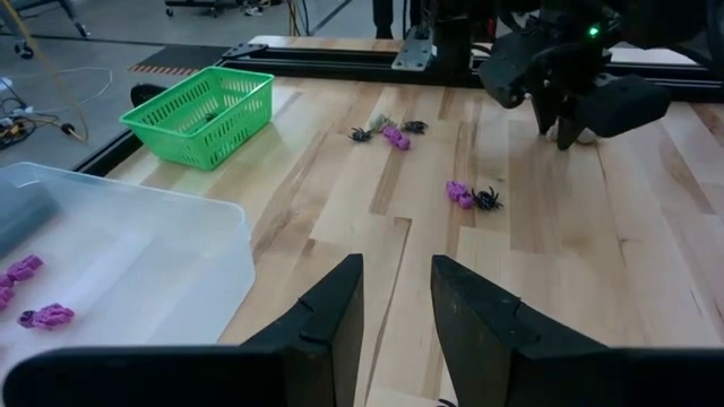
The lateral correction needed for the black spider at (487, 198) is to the right.
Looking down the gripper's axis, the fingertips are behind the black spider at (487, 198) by twenty-four centimetres.
